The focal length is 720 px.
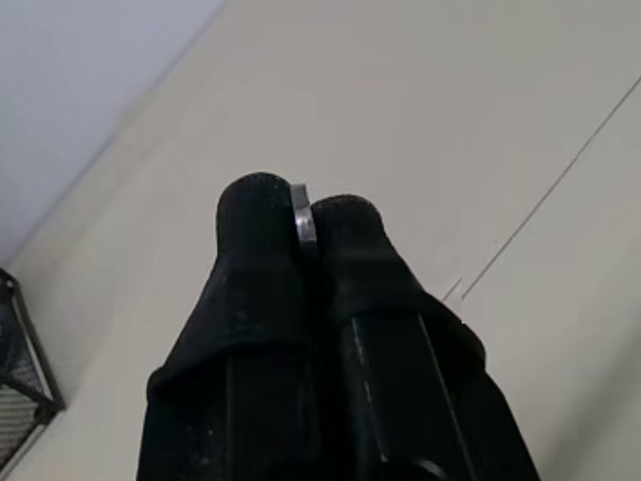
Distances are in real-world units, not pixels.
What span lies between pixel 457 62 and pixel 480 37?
15 millimetres

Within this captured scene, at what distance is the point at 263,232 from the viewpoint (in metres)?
0.083

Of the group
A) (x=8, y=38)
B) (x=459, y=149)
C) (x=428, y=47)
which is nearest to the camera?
(x=459, y=149)

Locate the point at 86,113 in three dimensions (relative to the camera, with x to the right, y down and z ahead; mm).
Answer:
(-190, -103, 555)

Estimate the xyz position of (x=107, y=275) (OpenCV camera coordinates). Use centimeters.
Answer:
(-13.2, 2.2, 43.4)

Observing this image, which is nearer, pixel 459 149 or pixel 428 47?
pixel 459 149

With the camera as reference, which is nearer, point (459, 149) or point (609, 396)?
point (609, 396)

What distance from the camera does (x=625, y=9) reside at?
0.924ft

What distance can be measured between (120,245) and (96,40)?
193 millimetres

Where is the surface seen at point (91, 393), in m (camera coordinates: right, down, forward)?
(-0.121, 0.081, 0.372)

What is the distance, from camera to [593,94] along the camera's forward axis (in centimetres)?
26.9

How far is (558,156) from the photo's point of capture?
10.32 inches

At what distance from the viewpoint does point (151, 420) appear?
66mm

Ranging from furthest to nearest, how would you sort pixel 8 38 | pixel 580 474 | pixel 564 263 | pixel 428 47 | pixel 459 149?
pixel 8 38 > pixel 428 47 > pixel 459 149 > pixel 564 263 > pixel 580 474

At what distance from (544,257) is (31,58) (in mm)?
431

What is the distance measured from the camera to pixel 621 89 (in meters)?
0.262

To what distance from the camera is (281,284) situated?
0.242 feet

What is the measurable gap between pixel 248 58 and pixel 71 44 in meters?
0.155

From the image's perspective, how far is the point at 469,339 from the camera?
74 mm

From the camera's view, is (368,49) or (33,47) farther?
(33,47)

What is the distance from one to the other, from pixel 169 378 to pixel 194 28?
1.806ft

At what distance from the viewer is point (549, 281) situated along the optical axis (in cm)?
23.6

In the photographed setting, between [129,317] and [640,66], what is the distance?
27.3 centimetres
